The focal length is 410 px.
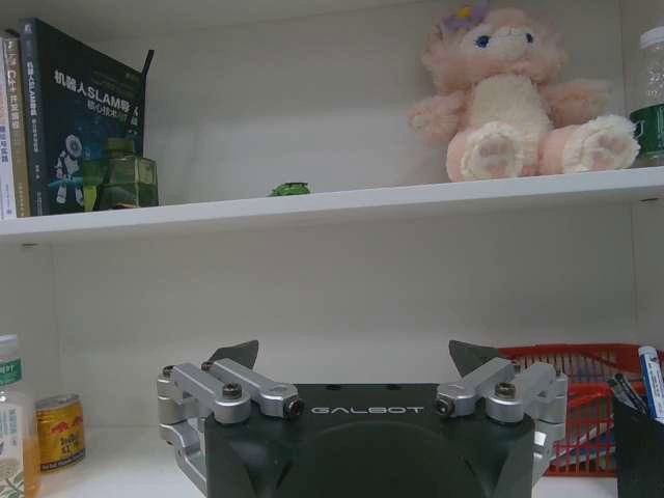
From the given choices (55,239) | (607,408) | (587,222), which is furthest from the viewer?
(587,222)

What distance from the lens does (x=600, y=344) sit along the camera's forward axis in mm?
614

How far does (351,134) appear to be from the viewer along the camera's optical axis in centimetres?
65.4

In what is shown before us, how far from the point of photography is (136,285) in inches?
27.51

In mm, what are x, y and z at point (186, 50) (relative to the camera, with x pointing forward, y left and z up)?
(680, 245, 343)

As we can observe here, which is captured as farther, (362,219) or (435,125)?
(362,219)

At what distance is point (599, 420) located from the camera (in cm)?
45.6

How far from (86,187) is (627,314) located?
81.8 cm

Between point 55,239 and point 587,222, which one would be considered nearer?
point 55,239

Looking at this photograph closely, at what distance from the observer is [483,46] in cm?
52.0

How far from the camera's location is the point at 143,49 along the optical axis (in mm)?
689

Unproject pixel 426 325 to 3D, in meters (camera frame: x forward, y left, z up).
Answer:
(0.648, -0.150, -0.112)

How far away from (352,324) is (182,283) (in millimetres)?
295

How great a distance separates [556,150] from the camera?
0.447m

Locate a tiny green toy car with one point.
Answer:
[289,188]

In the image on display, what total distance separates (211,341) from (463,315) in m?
0.416

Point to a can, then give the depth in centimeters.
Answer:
(59, 430), 56.6 centimeters

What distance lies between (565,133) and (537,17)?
21.5 cm

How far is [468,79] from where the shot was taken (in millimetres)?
531
